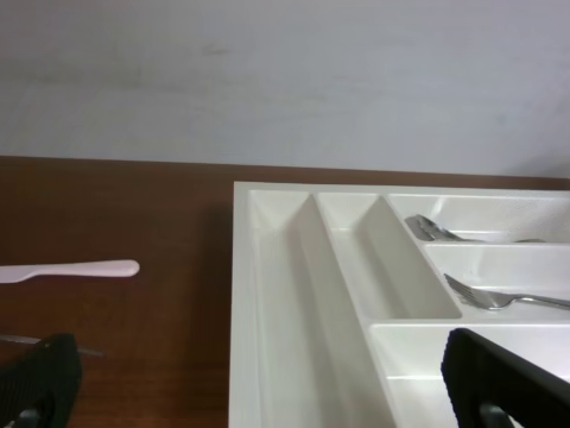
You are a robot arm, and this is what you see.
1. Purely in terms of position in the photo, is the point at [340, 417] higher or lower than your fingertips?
lower
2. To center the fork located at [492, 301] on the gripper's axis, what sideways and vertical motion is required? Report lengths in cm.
right by 21.8, down by 16.3
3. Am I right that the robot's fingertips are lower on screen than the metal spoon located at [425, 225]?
yes
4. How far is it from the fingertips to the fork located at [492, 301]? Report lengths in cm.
35.1
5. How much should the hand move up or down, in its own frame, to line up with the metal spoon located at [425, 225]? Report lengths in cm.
down by 13.8
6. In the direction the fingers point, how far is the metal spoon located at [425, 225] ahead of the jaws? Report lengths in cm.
33.1
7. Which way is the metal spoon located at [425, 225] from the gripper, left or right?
right
